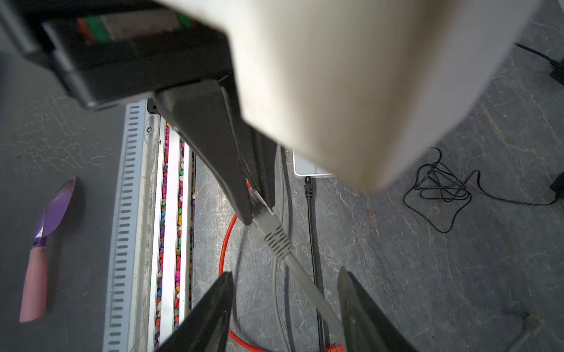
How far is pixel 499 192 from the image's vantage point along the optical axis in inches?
12.34

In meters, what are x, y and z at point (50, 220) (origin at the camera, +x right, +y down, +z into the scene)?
(-0.377, 0.078, 0.318)

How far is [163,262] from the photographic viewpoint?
0.325m

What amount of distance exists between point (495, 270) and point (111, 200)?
0.627 metres

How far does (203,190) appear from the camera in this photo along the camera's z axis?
1.121 feet

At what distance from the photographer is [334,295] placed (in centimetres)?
29.7

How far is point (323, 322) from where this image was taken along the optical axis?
291 mm

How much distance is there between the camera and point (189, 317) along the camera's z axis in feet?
0.211

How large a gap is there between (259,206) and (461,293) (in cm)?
35.3

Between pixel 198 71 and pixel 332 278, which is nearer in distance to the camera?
pixel 198 71

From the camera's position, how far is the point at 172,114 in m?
0.067

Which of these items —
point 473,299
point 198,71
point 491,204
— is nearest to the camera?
point 198,71

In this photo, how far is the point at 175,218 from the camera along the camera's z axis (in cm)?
34.0

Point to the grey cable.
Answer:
[307,287]

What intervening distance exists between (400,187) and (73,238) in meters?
0.557

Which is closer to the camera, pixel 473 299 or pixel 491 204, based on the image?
pixel 473 299

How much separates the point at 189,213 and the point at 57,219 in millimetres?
202

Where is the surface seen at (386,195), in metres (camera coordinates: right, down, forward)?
(0.165, 0.040, 0.322)
